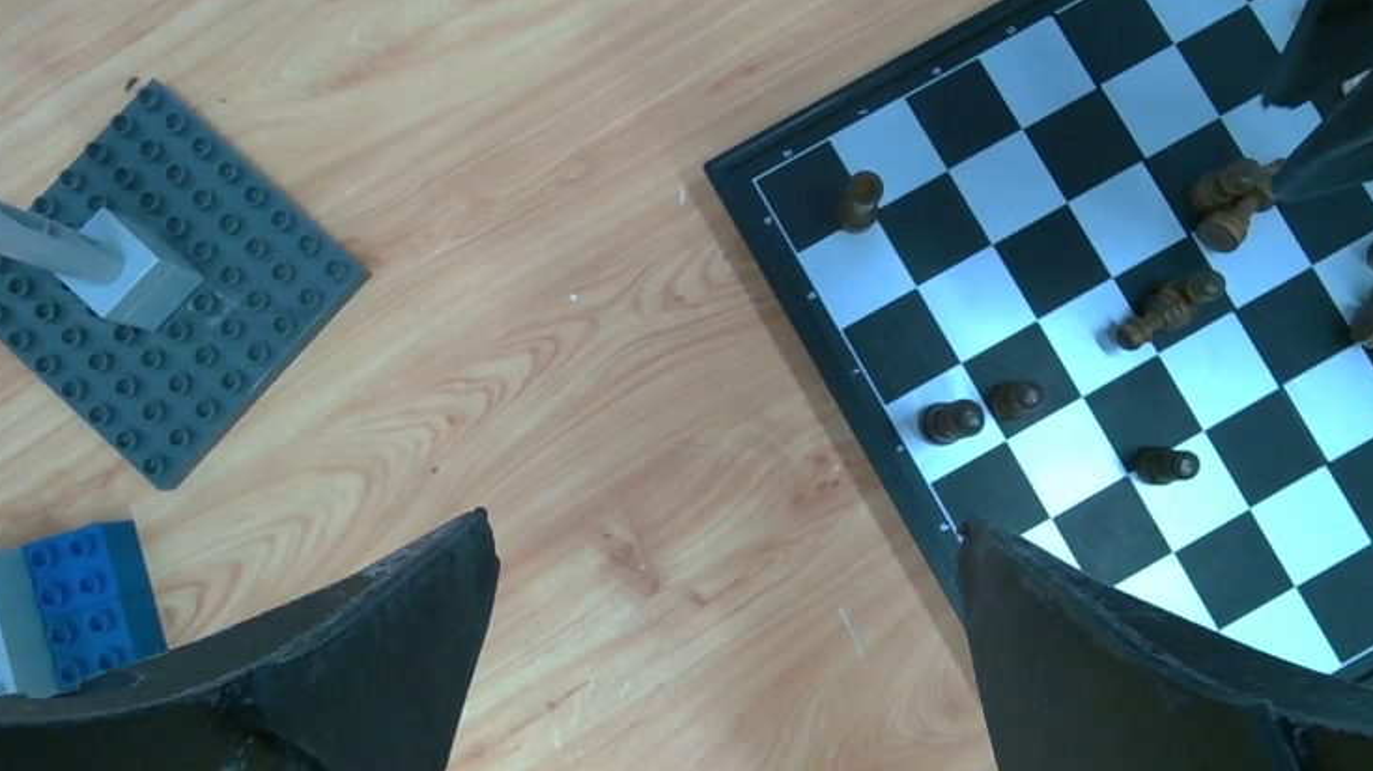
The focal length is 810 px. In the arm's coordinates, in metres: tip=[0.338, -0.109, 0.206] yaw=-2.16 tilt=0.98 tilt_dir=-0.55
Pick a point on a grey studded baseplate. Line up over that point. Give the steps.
Grey studded baseplate: at (161, 387)
Where the gripper would land: (751, 521)
Error right in the image ≈ -0.252 m
Error up in the image ≈ 0.054 m
Image right, in the arm's axes = (cos(yaw), sin(yaw)) = (cos(-2.16), sin(-2.16)) = (-0.556, -0.831)
Image up, in the arm's axes = (-sin(yaw), cos(yaw)) = (0.831, -0.556)
Move = error right × image right + error up × image up = -0.252 × (-0.556, -0.831) + 0.054 × (0.831, -0.556) = (0.185, 0.179) m
Target = tip + move = (0.338, -0.109) + (0.185, 0.179) = (0.523, 0.070) m
Distance to move = √(0.185² + 0.179²) = 0.257 m
Lined up before the move (within 0.02 m)? 0.257 ≥ 0.02, so no
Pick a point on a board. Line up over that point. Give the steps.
Board: at (1041, 129)
Where the gripper would land: (751, 521)
Error right in the image ≈ 0.118 m
Error up in the image ≈ 0.160 m
Image right, in the arm's axes = (cos(yaw), sin(yaw)) = (cos(-2.16), sin(-2.16)) = (-0.556, -0.831)
Image up, in the arm's axes = (-sin(yaw), cos(yaw)) = (0.831, -0.556)
Move = error right × image right + error up × image up = 0.118 × (-0.556, -0.831) + 0.160 × (0.831, -0.556) = (0.067, -0.187) m
Target = tip + move = (0.338, -0.109) + (0.067, -0.187) = (0.405, -0.296) m
Distance to move = √(0.067² + (-0.187)²) = 0.199 m
Lined up before the move (within 0.02 m)? 0.199 ≥ 0.02, so no
